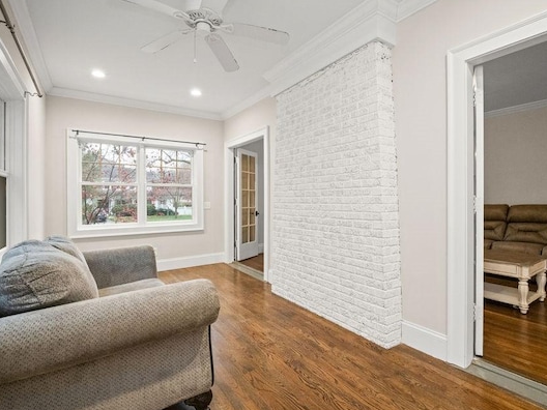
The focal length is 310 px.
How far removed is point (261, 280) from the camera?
174 inches

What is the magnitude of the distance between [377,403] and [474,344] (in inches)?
38.0

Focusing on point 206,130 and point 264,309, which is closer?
point 264,309

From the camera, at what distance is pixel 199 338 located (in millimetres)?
1606

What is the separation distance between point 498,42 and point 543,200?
3840mm

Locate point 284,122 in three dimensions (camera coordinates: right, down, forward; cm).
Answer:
(14, -97, 360)

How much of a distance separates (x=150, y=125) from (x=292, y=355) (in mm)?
4160

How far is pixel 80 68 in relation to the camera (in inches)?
146

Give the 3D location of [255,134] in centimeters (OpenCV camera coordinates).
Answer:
(-25, -104, 451)

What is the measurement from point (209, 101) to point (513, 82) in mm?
4207

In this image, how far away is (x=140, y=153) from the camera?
4.97m

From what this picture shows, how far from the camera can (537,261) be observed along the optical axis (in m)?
2.87

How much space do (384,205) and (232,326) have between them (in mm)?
1737

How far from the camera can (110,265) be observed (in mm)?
2650

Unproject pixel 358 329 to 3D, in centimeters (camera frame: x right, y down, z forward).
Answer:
(73, 106, 256)

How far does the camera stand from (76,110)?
176 inches

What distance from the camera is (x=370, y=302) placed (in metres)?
2.45

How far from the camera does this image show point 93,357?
131 centimetres

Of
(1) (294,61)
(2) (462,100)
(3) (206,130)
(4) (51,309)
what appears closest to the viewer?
(4) (51,309)

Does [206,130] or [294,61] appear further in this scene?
[206,130]

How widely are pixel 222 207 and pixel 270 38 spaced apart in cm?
376

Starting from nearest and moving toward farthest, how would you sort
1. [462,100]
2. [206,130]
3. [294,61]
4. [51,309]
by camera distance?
[51,309]
[462,100]
[294,61]
[206,130]

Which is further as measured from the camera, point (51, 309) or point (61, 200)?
point (61, 200)
